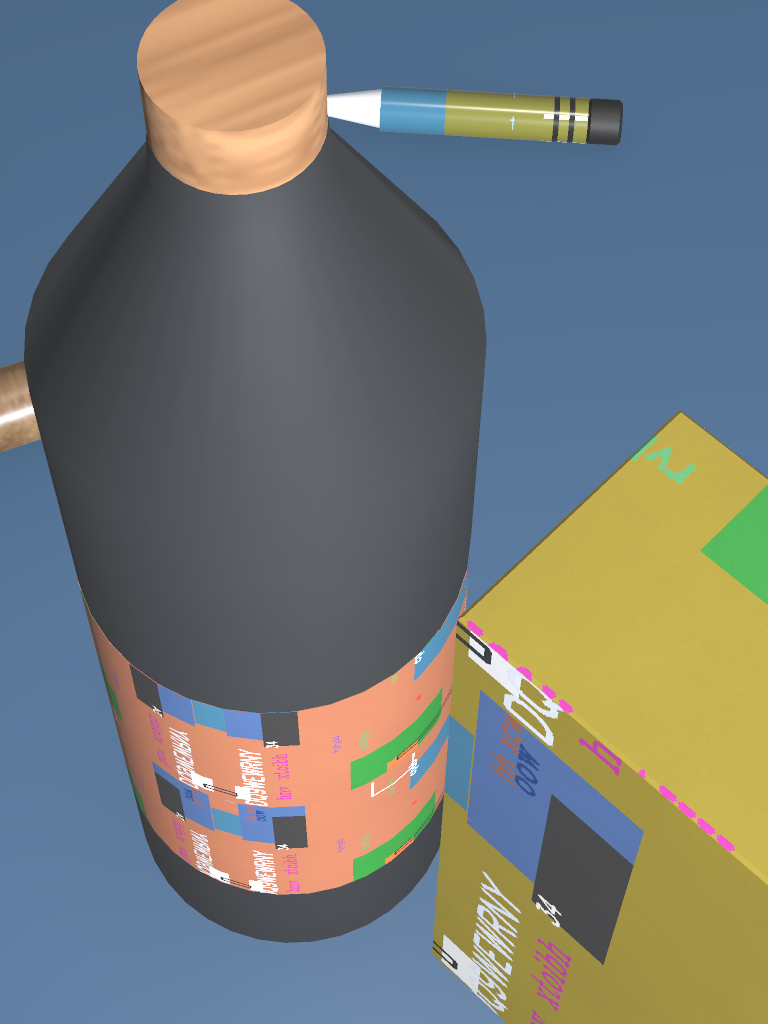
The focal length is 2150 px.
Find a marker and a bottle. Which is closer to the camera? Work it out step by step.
Marker: pixel (482, 114), depth: about 71.6 cm
Bottle: pixel (265, 478), depth: about 38.1 cm
Depths: 38.1 < 71.6
Closer to the camera: bottle
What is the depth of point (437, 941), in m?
0.575
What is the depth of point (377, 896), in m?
0.578
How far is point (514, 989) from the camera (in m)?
0.551
